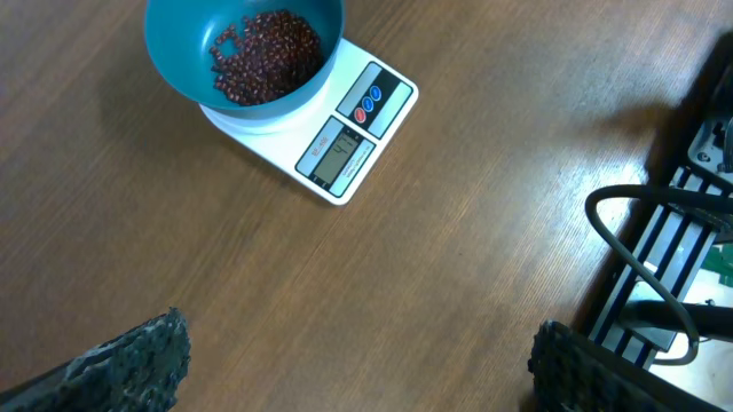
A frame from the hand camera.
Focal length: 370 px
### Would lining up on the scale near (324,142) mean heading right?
nope

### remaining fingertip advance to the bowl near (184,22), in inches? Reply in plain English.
The fingertips would draw level with the bowl near (184,22) after a forward move of 12.4 in.

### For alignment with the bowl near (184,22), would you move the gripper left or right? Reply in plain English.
To reach the bowl near (184,22), the hand has to go left.

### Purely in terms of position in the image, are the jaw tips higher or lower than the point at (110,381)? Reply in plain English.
The jaw tips are higher in the image.

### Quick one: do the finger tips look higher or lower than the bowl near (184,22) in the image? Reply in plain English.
In the image, the finger tips appear lower than the bowl near (184,22).

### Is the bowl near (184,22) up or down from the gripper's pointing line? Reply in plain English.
To aim directly at the bowl near (184,22), the end effector must shift, in its own frame, up.

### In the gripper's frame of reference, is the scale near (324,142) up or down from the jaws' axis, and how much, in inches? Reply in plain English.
The up/down offset of the scale near (324,142) from the tool axis, in the gripper's own frame, is 1.4 in down.

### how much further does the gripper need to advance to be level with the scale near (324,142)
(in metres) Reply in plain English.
Ignoring sideways offset, the scale near (324,142) is ahead of the fingertips along the gripper's pointing direction by 0.296 m.

